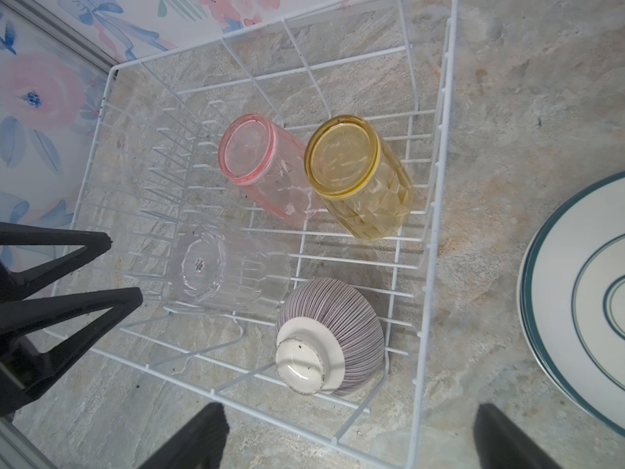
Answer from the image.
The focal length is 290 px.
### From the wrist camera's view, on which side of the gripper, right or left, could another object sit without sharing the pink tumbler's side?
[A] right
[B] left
[A] right

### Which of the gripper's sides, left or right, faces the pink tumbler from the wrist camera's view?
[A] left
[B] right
[A] left

